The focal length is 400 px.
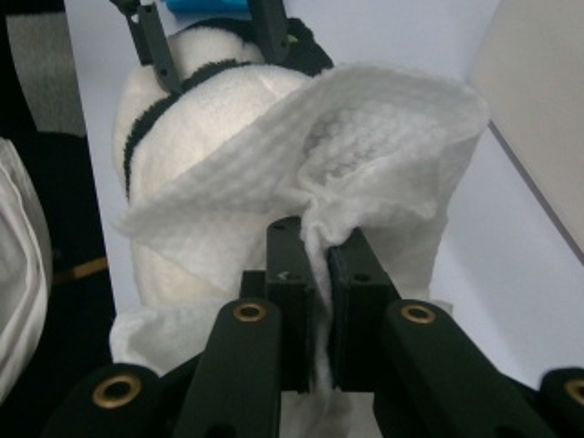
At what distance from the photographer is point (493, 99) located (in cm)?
33.2

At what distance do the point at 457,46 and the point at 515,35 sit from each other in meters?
0.112

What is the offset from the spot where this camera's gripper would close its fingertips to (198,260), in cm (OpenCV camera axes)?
(-3.1, 0.6, 0.6)

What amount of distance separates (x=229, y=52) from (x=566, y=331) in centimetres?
26.8

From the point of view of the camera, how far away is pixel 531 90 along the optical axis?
29.1 centimetres

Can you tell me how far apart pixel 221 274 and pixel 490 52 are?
1.024 ft

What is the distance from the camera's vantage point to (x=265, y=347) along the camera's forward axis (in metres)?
0.061

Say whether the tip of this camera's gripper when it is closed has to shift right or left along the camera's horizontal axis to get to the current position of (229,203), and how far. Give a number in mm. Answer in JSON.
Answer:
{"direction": "left", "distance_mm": 19}

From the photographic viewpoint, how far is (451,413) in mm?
49

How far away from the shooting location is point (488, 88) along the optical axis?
13.20 inches

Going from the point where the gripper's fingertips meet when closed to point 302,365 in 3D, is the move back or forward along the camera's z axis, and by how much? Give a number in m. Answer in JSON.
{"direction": "back", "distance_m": 0.034}

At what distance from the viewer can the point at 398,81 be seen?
0.095 m

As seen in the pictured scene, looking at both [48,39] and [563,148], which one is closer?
[563,148]

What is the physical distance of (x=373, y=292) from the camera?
0.248 ft

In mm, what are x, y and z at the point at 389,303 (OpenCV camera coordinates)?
(18, 16, 76)

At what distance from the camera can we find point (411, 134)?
104 millimetres

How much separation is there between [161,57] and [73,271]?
0.911 ft

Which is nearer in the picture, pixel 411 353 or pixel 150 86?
pixel 411 353

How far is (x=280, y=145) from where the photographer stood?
96 mm

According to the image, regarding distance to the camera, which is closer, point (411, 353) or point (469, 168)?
point (411, 353)

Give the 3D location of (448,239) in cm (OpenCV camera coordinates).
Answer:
(11.2, 1.5, 29.3)

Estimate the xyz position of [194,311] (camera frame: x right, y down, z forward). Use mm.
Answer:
(-26, 25, 104)

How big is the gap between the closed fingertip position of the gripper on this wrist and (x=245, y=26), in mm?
153

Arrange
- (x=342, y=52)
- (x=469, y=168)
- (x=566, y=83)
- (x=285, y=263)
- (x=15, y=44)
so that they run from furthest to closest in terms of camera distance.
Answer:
(x=15, y=44) > (x=342, y=52) > (x=469, y=168) > (x=566, y=83) > (x=285, y=263)

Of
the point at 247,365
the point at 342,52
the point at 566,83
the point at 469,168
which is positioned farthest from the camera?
the point at 342,52

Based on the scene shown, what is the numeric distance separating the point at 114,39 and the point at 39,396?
0.344m

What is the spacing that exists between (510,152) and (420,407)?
0.335 m
